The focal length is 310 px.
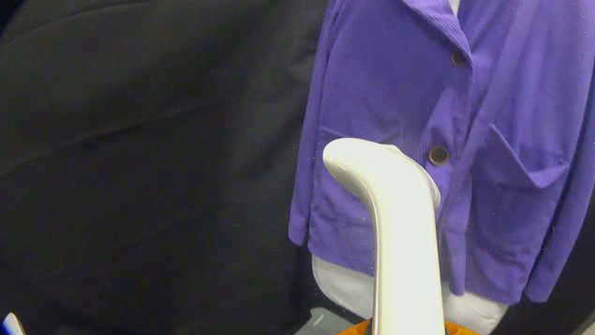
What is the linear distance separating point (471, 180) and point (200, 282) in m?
1.023

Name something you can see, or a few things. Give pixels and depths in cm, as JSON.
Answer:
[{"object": "garment steamer", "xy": [402, 283], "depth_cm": 10.7}]

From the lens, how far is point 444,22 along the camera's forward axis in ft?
0.841

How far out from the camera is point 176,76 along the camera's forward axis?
0.786 m

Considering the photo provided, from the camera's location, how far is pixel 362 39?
1.152 ft

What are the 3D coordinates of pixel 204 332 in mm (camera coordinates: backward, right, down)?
(-1081, -457, 742)

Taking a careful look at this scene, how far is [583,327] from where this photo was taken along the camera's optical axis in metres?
0.213

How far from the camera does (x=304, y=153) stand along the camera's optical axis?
1.517 feet

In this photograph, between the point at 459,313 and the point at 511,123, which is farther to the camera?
the point at 459,313

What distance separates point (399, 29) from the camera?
30.7cm

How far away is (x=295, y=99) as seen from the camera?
965 millimetres

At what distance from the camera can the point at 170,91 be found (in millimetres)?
793

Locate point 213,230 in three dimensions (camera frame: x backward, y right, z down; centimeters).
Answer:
(-98.8, -29.3, 22.5)

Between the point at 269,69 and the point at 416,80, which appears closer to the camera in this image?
the point at 416,80

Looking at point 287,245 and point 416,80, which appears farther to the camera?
point 287,245

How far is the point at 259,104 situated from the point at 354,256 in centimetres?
65.9

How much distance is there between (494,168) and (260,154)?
78.6 centimetres

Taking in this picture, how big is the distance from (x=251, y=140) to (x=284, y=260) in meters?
0.535
